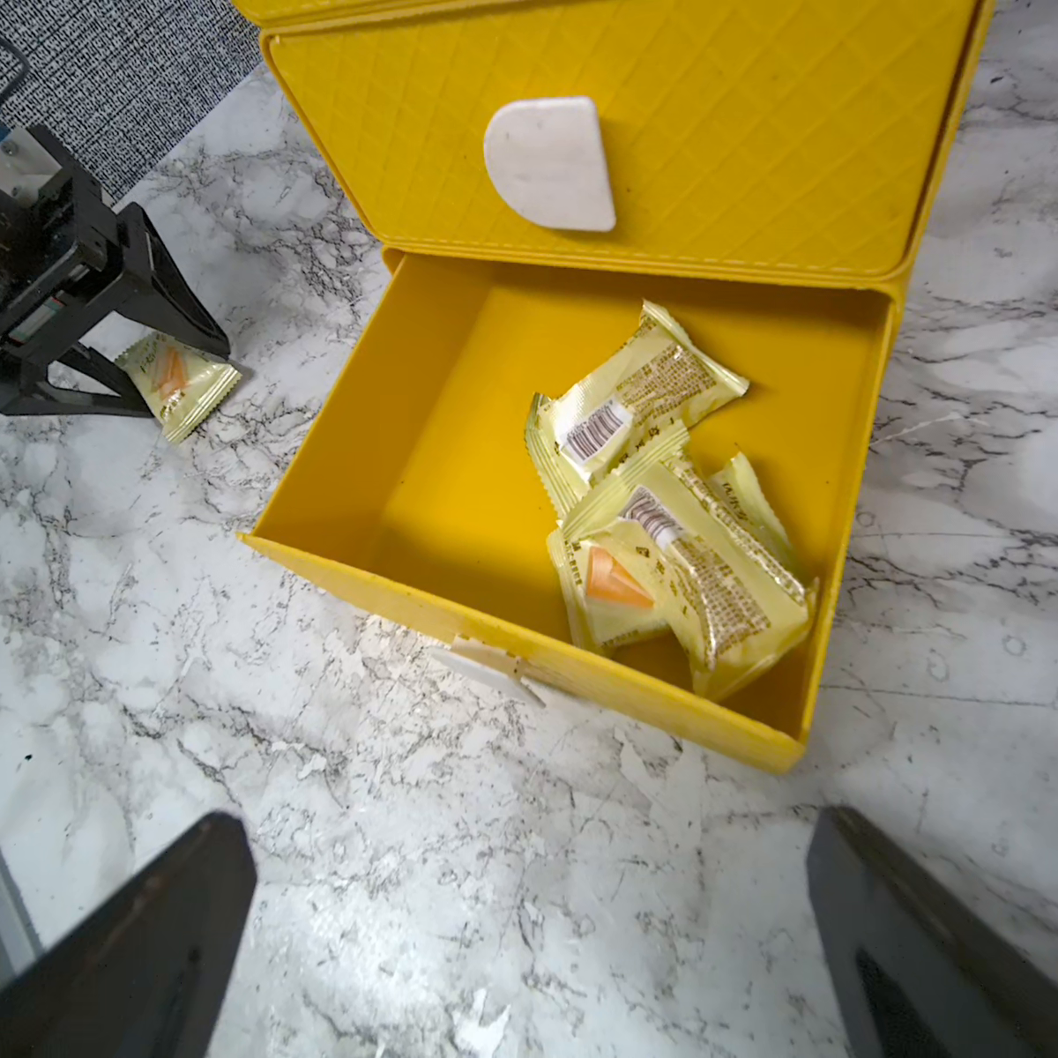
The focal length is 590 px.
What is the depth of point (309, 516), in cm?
23.8
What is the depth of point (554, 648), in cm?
15.2
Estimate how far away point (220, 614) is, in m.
0.287
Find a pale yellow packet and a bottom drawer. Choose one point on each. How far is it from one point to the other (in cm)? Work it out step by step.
Pale yellow packet: pixel (182, 380), depth ≈ 35.0 cm
Bottom drawer: pixel (411, 516), depth ≈ 27.2 cm
Difference across the image ≈ 16.7 cm
Depth difference = 35.0 − 27.2 = 7.8 cm
Distance = √(difference across the image² + depth difference²) = √(16.7² + 7.8²) = 18.4 cm
